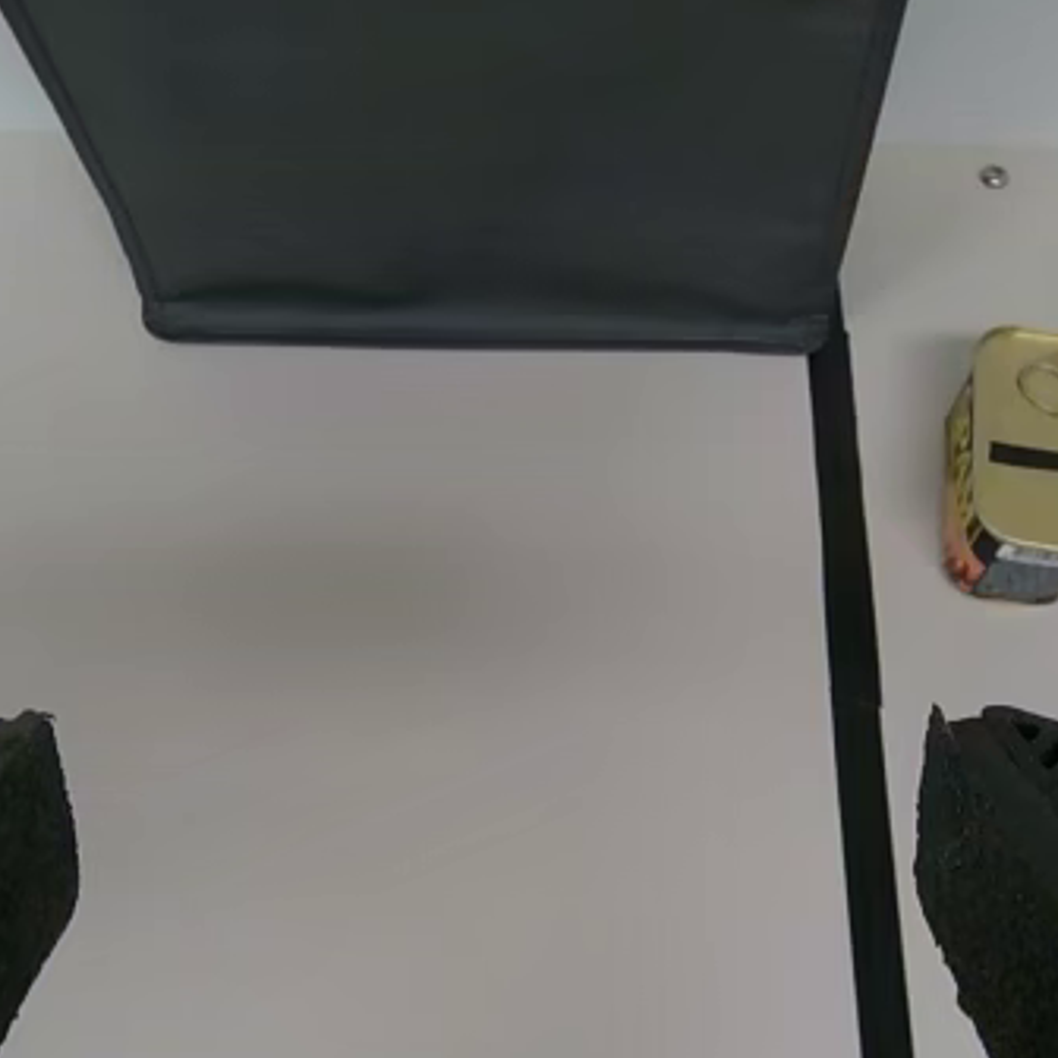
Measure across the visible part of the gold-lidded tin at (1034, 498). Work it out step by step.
True size ≈ 10.7 cm
Opposite edges: (1034, 332), (1034, 602)
Apparent size = 602 − 332 = 270 px
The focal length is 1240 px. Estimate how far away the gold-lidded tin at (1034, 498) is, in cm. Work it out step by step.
Distance = focal length × true size / apparent size = 1240 × 10.7 / 270 = 49.1 cm
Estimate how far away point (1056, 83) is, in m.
0.56
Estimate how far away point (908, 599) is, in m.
0.49
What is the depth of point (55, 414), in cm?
52.0
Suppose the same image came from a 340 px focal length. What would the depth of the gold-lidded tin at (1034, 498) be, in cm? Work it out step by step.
Distance = focal length × true size / apparent size = 340 × 10.7 / 270 = 13.5 cm
